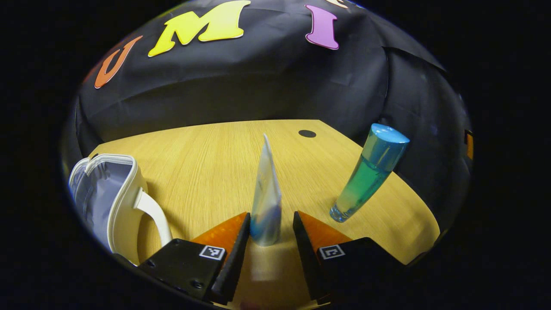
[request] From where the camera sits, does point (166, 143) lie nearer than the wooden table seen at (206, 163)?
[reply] No.
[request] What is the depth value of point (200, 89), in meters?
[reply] 0.321m.
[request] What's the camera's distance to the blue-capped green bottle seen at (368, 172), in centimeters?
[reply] 10.4cm.
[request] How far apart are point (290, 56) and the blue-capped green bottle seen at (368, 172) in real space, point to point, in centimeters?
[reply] 44.3cm.
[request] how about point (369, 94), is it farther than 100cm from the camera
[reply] No.
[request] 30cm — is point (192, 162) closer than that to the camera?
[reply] Yes.
